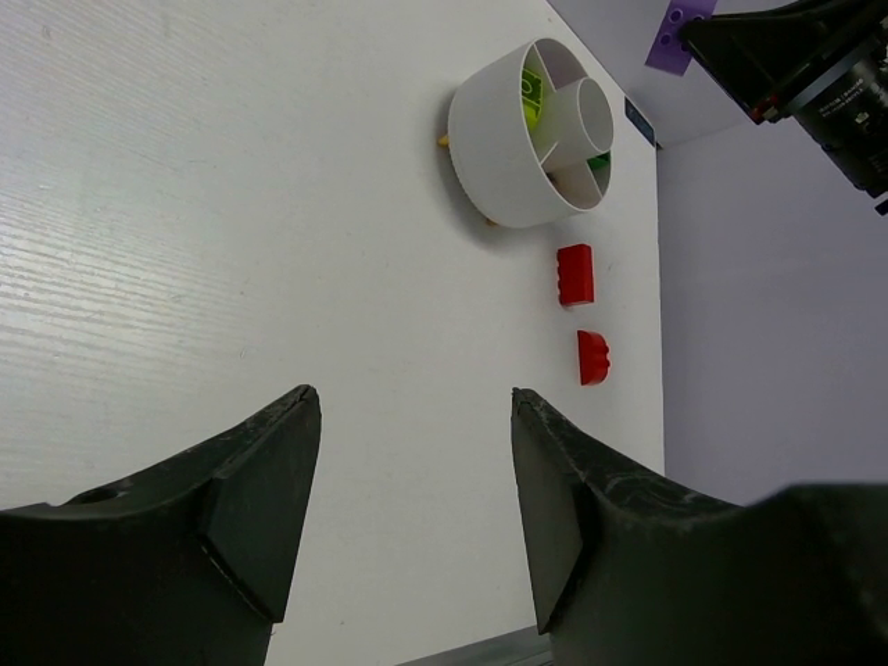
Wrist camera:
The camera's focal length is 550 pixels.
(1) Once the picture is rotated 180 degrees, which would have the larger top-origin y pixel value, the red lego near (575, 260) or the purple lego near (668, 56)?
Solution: the purple lego
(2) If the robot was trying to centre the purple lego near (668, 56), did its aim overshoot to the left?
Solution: yes
